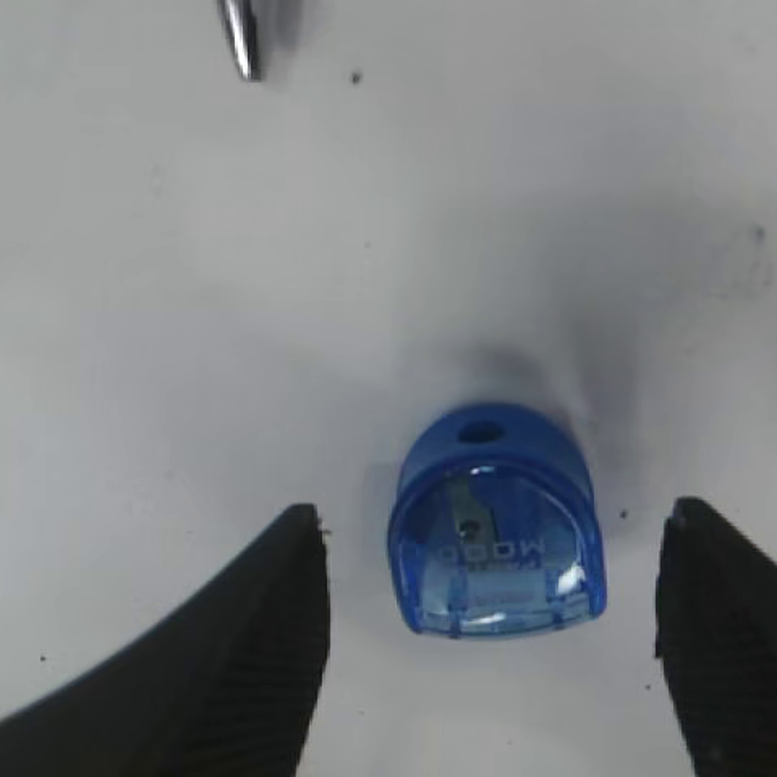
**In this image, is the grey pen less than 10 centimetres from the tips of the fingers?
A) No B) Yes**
B

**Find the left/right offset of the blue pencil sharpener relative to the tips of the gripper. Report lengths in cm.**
0.1 centimetres to the right.

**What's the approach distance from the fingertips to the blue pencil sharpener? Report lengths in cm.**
0.7 centimetres.

